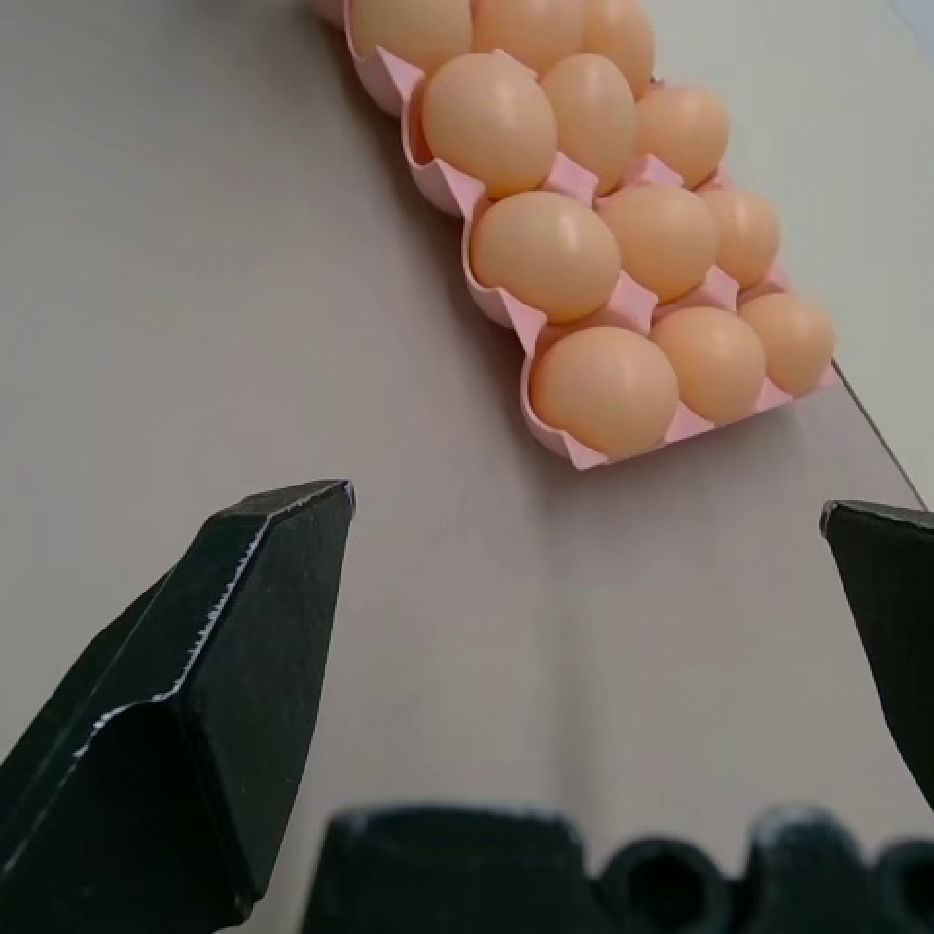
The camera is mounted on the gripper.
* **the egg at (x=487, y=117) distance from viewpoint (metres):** 0.223
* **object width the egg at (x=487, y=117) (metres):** 0.044
